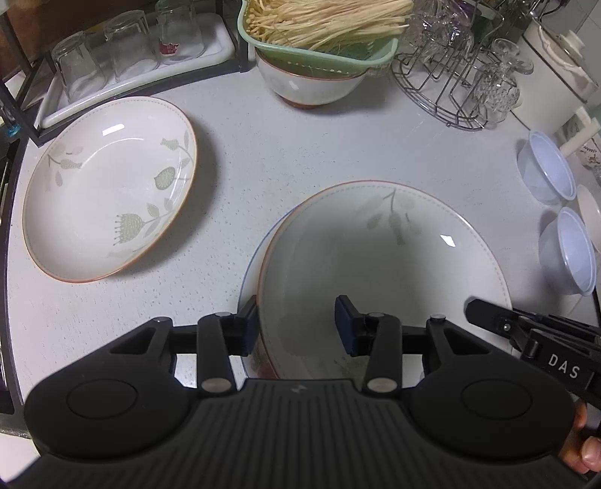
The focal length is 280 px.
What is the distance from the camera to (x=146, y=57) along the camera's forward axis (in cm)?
26.2

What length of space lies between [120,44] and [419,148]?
37.5cm

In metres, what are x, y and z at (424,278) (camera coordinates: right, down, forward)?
(0.096, 0.032, 0.202)

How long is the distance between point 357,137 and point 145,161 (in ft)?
0.68

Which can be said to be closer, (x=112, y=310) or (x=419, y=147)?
(x=112, y=310)

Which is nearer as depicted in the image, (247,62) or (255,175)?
(255,175)

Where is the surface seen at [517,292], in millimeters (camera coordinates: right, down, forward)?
(235, 60, 233)

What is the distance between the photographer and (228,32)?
291 mm

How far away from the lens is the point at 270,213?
8.98 inches

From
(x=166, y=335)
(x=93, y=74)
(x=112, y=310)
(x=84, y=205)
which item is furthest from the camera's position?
(x=93, y=74)

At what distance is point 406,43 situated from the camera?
29.2 centimetres

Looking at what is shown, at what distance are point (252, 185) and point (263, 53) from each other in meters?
0.12

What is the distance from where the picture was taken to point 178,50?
26.5 centimetres

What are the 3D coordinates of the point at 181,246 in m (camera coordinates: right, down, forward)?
(-0.093, 0.007, 0.208)

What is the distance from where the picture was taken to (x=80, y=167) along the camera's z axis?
0.696ft

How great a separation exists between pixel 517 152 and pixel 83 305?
1.833 feet

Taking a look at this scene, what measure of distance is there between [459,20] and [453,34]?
0.03 metres

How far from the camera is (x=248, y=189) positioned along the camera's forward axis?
233 millimetres

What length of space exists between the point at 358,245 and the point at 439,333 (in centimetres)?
11.5

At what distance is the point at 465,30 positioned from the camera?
0.814 feet

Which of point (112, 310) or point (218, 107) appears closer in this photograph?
point (112, 310)

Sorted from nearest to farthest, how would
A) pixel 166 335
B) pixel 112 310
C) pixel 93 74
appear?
1. pixel 166 335
2. pixel 112 310
3. pixel 93 74

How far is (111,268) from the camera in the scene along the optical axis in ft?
0.56
